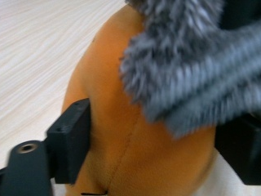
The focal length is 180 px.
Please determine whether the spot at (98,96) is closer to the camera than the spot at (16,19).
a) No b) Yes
b) Yes
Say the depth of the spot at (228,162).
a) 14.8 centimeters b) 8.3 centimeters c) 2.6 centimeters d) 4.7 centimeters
b) 8.3 centimeters
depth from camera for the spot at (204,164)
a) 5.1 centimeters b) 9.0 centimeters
b) 9.0 centimeters
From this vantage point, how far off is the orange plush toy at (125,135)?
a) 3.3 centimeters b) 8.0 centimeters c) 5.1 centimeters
b) 8.0 centimeters
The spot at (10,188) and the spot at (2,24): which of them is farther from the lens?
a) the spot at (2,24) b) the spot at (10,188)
a) the spot at (2,24)
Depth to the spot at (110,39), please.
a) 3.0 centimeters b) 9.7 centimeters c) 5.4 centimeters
b) 9.7 centimeters
